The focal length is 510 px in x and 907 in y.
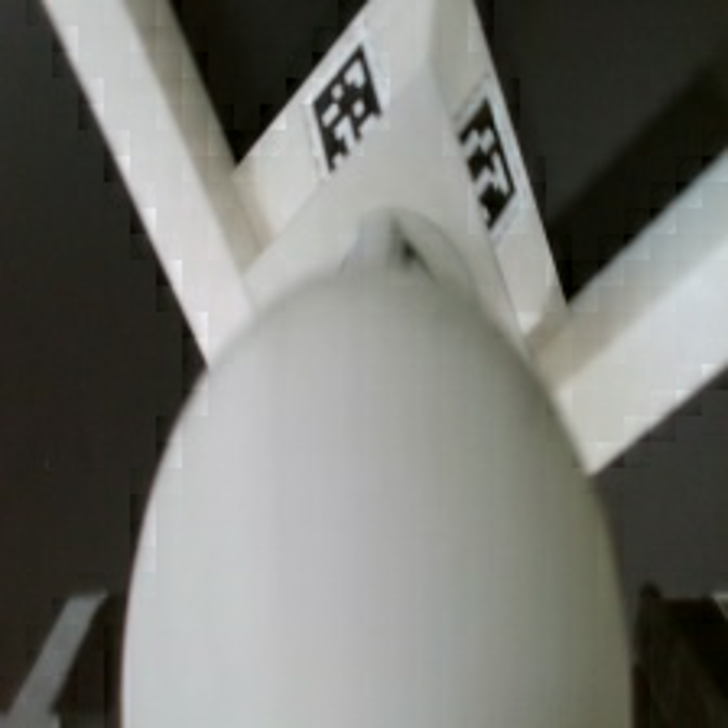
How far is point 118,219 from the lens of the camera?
19.9 cm

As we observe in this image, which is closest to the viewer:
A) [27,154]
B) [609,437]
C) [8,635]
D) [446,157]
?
[446,157]

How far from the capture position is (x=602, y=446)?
164mm

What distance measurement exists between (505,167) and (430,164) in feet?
0.187

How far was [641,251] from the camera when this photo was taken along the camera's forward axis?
6.92 inches

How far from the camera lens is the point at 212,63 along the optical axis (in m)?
0.183

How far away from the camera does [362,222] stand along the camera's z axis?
0.123 m

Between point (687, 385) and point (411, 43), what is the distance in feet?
0.339

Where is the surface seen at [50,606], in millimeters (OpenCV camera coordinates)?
(-148, 65, 240)

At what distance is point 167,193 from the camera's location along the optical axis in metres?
0.163

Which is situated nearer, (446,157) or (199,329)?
(446,157)

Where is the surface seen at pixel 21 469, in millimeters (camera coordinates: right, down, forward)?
(-153, 27, 226)

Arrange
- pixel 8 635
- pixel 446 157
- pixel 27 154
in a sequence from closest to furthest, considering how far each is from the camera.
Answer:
1. pixel 446 157
2. pixel 27 154
3. pixel 8 635

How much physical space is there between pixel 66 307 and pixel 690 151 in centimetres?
23.5

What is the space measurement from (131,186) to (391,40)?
0.086m

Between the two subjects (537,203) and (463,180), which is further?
(537,203)

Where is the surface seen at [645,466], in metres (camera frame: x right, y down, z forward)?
(0.107, 0.024, 0.200)

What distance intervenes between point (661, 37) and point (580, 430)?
0.255ft

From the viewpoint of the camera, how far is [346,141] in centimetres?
16.4

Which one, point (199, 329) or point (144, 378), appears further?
point (144, 378)

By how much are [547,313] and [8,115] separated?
0.204m

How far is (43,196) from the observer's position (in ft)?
0.654

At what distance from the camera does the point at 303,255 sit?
128 millimetres
